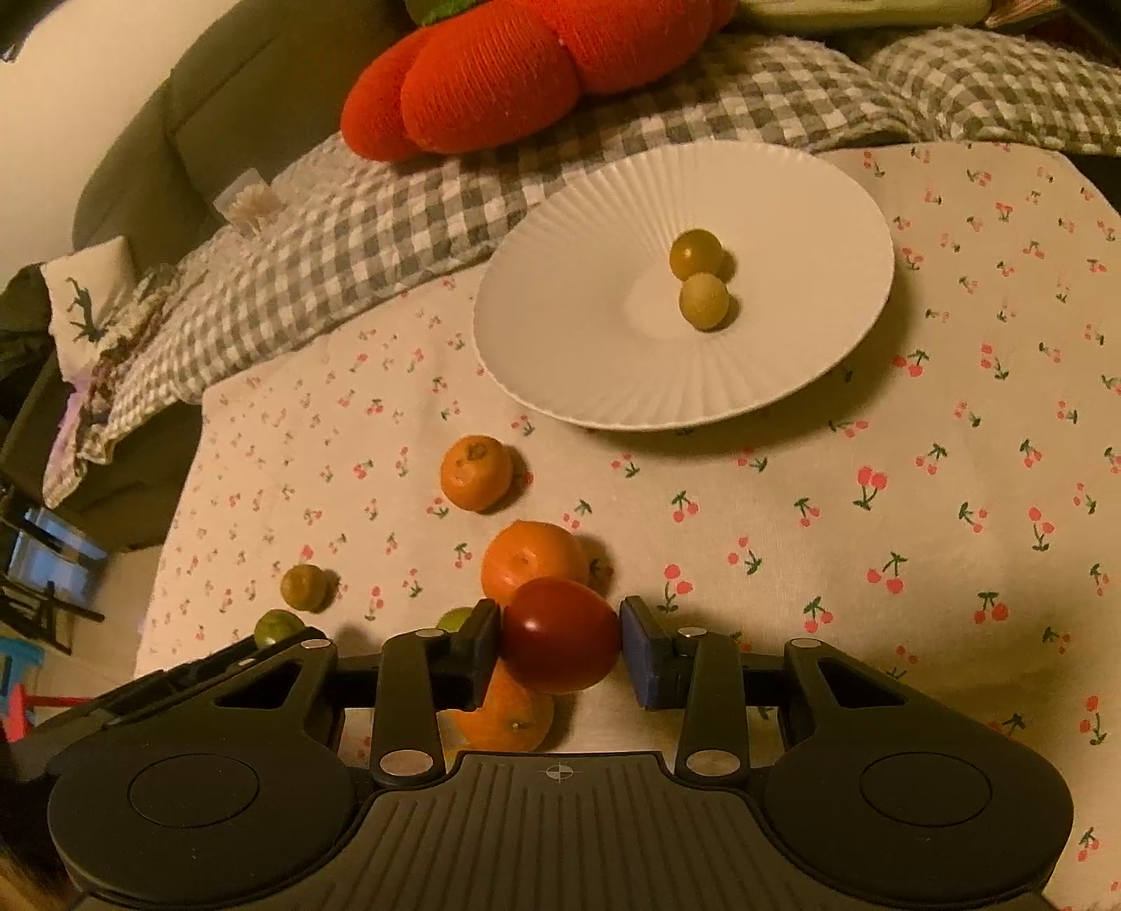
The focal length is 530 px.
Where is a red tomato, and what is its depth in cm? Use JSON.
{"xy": [562, 643], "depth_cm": 12.3}
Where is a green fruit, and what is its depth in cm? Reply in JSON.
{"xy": [278, 624], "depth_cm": 21.1}
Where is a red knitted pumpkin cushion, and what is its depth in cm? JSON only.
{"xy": [484, 77], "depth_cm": 25.7}
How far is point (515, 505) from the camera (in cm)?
24.2
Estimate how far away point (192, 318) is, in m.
0.463
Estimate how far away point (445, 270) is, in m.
0.353
